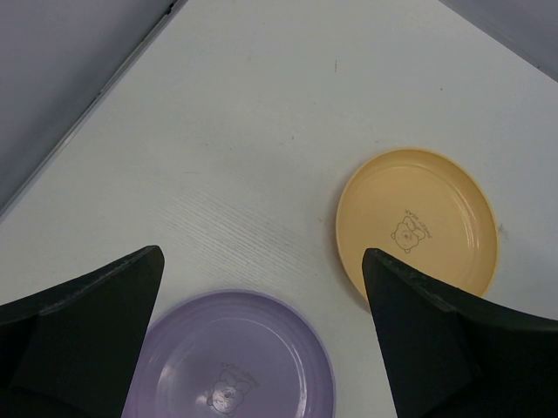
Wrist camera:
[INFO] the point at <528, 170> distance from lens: 17.5 inches.
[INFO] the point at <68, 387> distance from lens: 3.3 inches.
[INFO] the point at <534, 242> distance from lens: 16.7 inches.
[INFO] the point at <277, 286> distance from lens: 14.0 inches.
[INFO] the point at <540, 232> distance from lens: 16.9 inches.
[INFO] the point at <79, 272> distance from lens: 12.8 inches.
